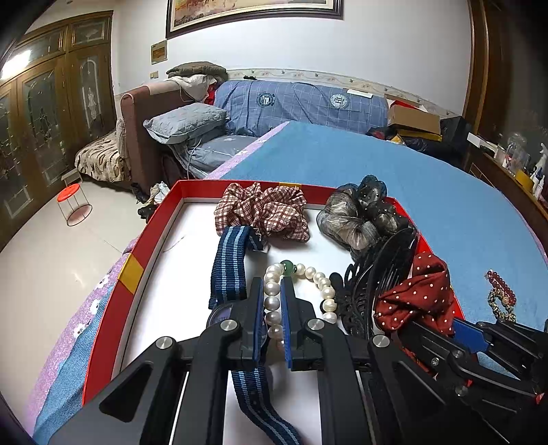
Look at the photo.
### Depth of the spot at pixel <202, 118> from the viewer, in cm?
About 136.3 cm from the camera.

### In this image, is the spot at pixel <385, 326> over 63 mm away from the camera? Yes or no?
yes

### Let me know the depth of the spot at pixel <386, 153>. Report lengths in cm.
Approximately 45.0 cm.

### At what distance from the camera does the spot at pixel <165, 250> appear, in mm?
That's 174 mm.

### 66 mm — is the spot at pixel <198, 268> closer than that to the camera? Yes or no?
no

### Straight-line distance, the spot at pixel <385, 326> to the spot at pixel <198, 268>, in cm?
Somewhere around 14.4 cm.

